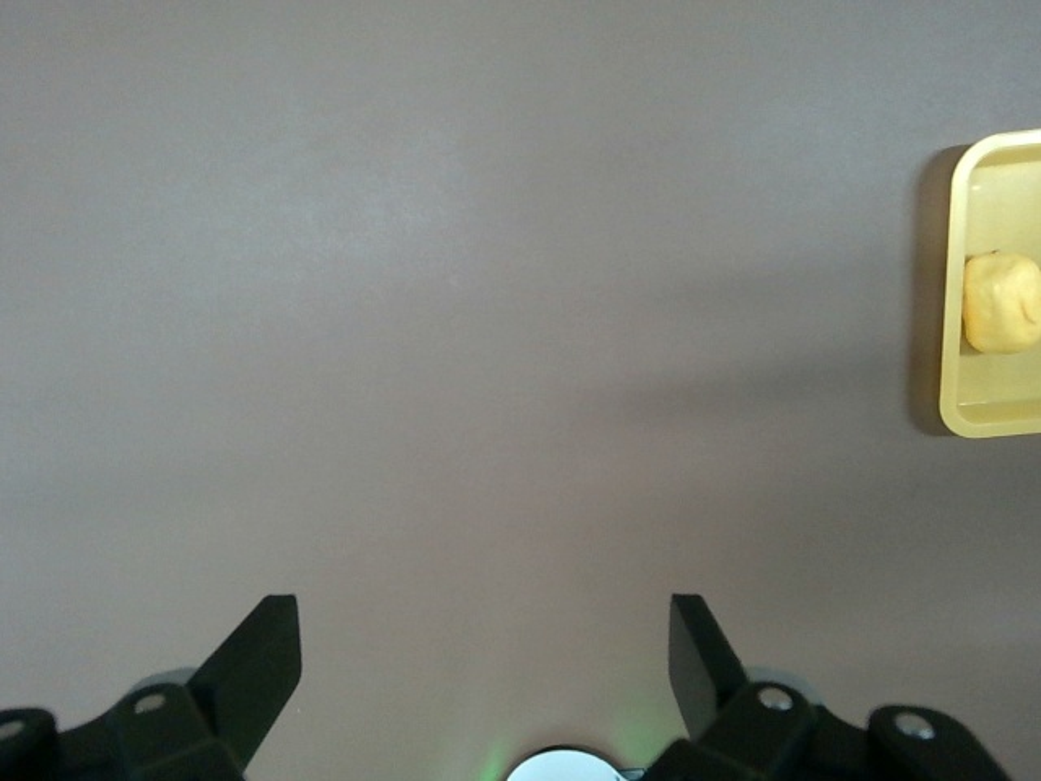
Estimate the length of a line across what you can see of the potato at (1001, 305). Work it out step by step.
Actual size ≈ 8.6 cm
Opposite edges: (1001, 253), (1001, 353)
Size in the image = 353 − 253 = 100 px
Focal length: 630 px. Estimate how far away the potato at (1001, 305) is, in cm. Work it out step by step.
Depth = focal length × actual size / size in the image = 630 × 8.6 / 100 = 54.2 cm
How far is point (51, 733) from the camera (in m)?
0.105
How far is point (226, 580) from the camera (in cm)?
65.3
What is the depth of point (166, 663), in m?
0.677
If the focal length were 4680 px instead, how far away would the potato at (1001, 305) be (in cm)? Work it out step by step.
Depth = focal length × actual size / size in the image = 4680 × 8.6 / 100 = 402.5 cm
